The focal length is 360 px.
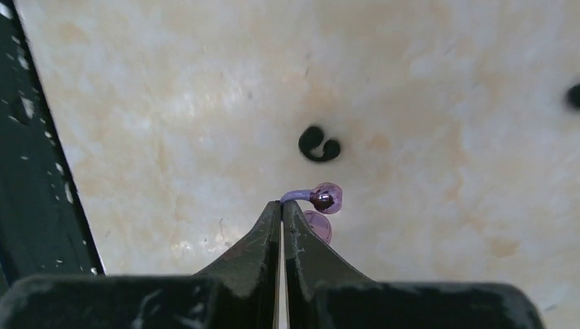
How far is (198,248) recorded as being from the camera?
250 millimetres

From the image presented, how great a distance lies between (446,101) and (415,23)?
5.3 cm

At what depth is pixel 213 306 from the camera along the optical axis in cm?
3.6

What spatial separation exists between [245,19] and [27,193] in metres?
0.19

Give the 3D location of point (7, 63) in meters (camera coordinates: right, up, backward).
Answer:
(-0.187, 0.067, -0.234)

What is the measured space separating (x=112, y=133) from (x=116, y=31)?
0.07 meters

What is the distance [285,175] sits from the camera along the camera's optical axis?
239mm

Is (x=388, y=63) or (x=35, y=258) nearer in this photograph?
(x=388, y=63)

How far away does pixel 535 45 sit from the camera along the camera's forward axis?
220 mm

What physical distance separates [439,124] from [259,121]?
0.386 ft

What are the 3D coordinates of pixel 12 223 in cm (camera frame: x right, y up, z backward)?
(-19.5, -4.1, -24.9)

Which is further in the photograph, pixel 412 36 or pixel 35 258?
pixel 35 258

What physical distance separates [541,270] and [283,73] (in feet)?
0.73

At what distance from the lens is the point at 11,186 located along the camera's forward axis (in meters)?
0.25

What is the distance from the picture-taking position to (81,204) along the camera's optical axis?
0.25 m

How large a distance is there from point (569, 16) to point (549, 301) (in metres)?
0.19

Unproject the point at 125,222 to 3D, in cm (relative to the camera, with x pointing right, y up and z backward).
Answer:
(-11.5, -4.0, -24.9)

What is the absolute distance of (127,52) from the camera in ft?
0.76

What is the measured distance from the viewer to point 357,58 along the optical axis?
226mm

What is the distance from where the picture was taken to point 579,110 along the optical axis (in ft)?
0.73

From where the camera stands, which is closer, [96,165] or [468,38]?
[468,38]
